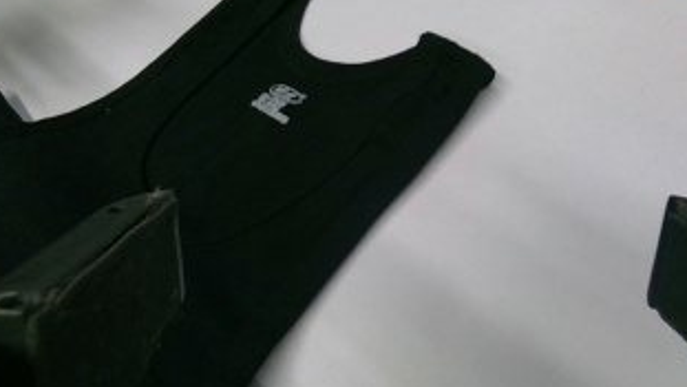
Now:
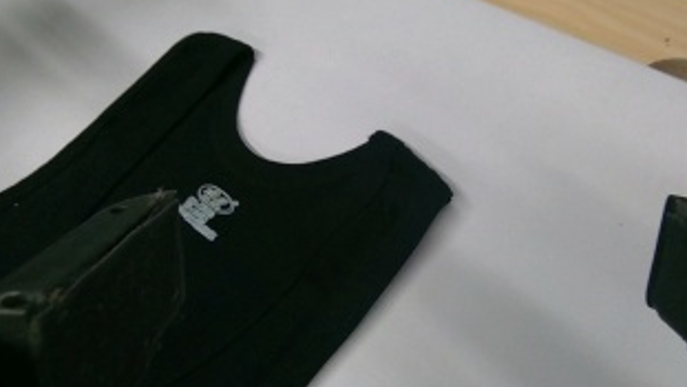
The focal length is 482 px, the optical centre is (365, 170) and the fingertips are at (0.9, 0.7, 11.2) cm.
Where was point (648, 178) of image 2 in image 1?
[663, 56]
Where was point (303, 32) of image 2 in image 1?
out of view
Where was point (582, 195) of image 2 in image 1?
[606, 72]
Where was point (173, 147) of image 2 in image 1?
[245, 59]
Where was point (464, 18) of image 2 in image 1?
out of view
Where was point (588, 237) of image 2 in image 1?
[614, 101]
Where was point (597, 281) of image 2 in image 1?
[623, 132]
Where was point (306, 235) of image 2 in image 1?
[368, 112]
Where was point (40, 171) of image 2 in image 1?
[128, 84]
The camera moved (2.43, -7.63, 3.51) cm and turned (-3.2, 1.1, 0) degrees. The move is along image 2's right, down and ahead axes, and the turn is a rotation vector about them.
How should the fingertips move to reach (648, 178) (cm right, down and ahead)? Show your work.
In image 1: (663, 56)
Lens distortion: small
With the camera's turn undone = (663, 56) rotated by (3.2, -1.1, 0) degrees = (655, 29)
Shift in y = 29 - 178 = -149 px
Pixels from centre = 29 - 170 = -141 px
Depth = (focal length × move down - pixels from centre × move ahead) / shift = (482 × (-7.63) - (-141) × 3.51) / (-149) = (-3677.66 - (-494.91)) / (-149) = -3182.75 / (-149) = 21.4 cm
Right of the camera = (x - centre x) × depth / focal length = (648 - 365) × 21.4 / 482 = 12.6 cm
Down from the camera = (y - centre y) × depth / focal length = (178 - 170) × 21.4 / 482 = 0.4 cm
Offset = (right, down, depth) - fingertips = (12.6, 0.4, 21.4) - (0.9, 0.7, 11.2) = (11.7, -0.3, 10.2) cm
If I closed now, would that point be between the fingertips? no
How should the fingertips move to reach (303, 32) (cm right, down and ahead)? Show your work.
In image 1: out of view, so can't triangulate
Depth ≈ 30.2 cm
Right of the camera = (x - centre x) × depth / focal length = (303 - 365) × 30.2 / 482 = -3.9 cm
Down from the camera = (y - centre y) × depth / focal length = (32 - 170) × 30.2 / 482 = -8.6 cm
Offset = (right, down, depth) - fingertips = (-3.9, -8.6, 30.2) - (0.9, 0.7, 11.2) = (-4.8, -9.3, 19.0) cm
If I closed now, would that point be between the fingertips? no
